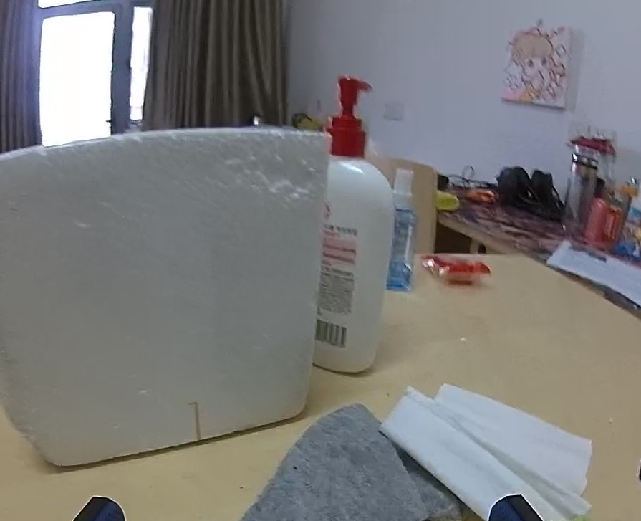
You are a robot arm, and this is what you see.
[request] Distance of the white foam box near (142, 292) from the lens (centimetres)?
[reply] The depth of the white foam box near (142, 292) is 18.2cm.
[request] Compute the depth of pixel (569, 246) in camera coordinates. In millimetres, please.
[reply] Pixel (569, 246) has a depth from the camera of 839mm.
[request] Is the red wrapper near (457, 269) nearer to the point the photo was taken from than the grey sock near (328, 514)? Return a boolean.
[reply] False
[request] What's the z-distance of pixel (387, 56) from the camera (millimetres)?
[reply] The distance between the lens and pixel (387, 56) is 2146mm.
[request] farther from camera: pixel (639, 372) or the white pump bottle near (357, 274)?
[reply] Of the two, pixel (639, 372) and the white pump bottle near (357, 274), the farther is pixel (639, 372).
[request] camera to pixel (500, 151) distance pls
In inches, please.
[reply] In this image, the depth of pixel (500, 151) is roughly 59.5in.
